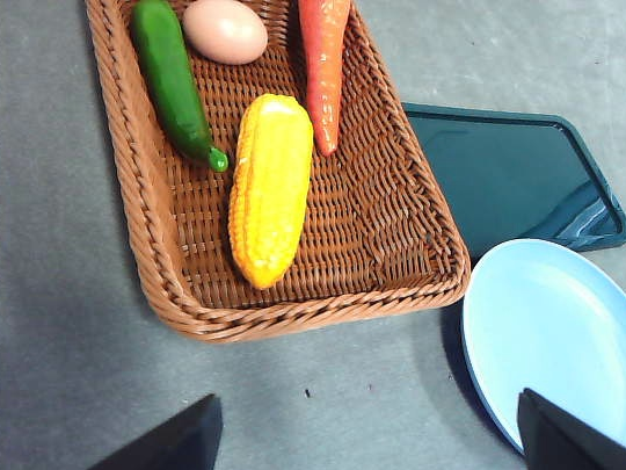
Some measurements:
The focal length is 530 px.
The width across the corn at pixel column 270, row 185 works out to 4.4 cm.
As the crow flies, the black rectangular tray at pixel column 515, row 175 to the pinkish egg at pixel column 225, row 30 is 28.9 cm.
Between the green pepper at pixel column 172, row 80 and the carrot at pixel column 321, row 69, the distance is 10.7 cm.
